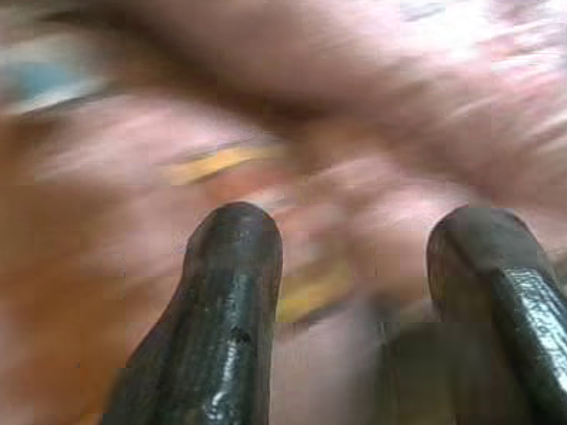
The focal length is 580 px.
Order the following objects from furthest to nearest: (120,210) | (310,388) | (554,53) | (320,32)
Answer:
(554,53), (320,32), (120,210), (310,388)

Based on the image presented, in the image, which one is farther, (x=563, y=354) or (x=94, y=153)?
(x=94, y=153)

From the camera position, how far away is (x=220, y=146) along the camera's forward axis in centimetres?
21.5

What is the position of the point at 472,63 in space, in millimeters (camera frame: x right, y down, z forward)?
(79, -63, 238)

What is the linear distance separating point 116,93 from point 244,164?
78 mm

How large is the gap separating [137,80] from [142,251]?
105mm

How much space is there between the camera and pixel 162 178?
20.2 centimetres

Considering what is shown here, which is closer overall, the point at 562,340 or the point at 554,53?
the point at 562,340

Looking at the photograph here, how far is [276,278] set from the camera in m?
0.094

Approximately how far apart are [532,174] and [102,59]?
0.195 meters

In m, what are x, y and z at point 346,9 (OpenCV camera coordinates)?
(0.027, -0.088, 0.247)

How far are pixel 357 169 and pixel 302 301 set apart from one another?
0.077m

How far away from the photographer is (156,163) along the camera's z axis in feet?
0.681

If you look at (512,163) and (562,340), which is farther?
(512,163)

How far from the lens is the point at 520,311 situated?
64 millimetres

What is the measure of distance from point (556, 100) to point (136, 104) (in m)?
0.171

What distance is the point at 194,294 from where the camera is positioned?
0.070 metres

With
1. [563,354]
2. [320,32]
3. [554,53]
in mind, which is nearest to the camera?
[563,354]

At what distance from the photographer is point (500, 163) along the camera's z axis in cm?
22.2

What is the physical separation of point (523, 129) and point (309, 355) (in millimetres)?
131

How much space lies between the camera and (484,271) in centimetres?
7.1

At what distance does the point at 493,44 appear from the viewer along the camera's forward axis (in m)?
0.306

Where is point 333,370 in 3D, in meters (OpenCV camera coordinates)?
(0.014, 0.044, 0.160)
